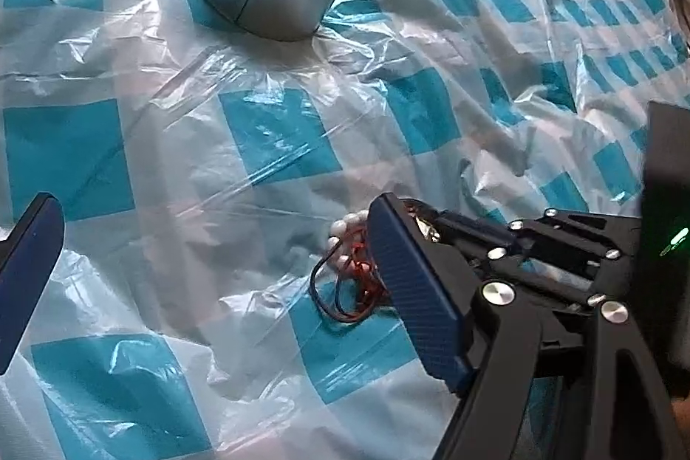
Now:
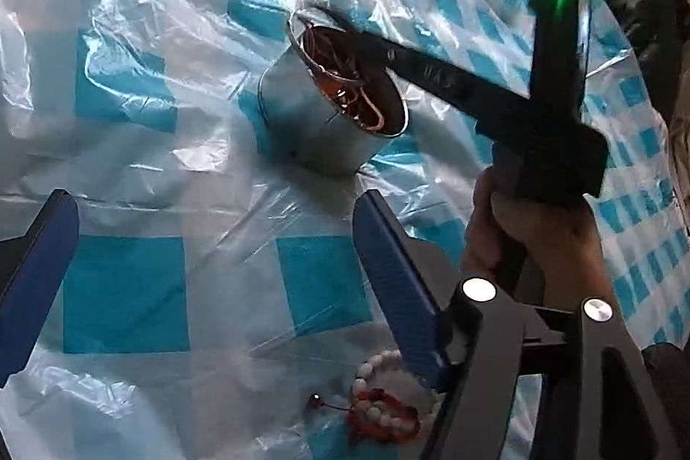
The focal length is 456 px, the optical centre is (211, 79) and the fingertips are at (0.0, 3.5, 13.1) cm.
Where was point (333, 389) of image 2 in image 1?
[305, 247]
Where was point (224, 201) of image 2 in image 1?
[155, 60]
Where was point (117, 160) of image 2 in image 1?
[48, 39]
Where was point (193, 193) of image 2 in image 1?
[123, 57]
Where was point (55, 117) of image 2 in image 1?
out of view
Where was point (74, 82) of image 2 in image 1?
out of view
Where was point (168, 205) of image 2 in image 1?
[99, 72]
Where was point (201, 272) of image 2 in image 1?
[137, 128]
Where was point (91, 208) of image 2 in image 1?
[25, 82]
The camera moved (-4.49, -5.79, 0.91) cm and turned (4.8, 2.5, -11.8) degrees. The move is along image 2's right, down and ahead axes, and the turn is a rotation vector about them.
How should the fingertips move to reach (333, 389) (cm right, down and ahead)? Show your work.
Match in image 1: (305, 247)
Lens distortion: too large to triangulate
Depth ≈ 19.2 cm
Right of the camera ≈ 6.4 cm
Down from the camera ≈ 16.3 cm
From the fingertips = (right, down, depth) - fingertips = (6.4, 16.3, 19.2) - (0.0, 3.5, 13.1) = (6.4, 12.8, 6.1) cm
Between the fingers? no
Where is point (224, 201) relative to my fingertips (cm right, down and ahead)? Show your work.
Match in image 1: (155, 60)
Lens distortion: small
Without the rotation = (155, 60) rotated by (-4.8, -2.5, 11.8) degrees = (136, 85)
Disparity in y = 85 - 201 = -116 px
Pixels from centre = 85 - 79 = 6 px
Depth = (focal length · move down - pixels from centre · move ahead) / disparity = (456 · (-5.79) - 6 · 0.91) / (-116) = (-2640.24 - 5.46) / (-116) = -2645.7 / (-116) = 22.8 cm
Right of the camera ≈ 0.7 cm
Down from the camera ≈ 6.3 cm
From the fingertips = (right, down, depth) - fingertips = (0.7, 6.3, 22.8) - (0.0, 3.5, 13.1) = (0.7, 2.8, 9.7) cm
Between the fingers? no
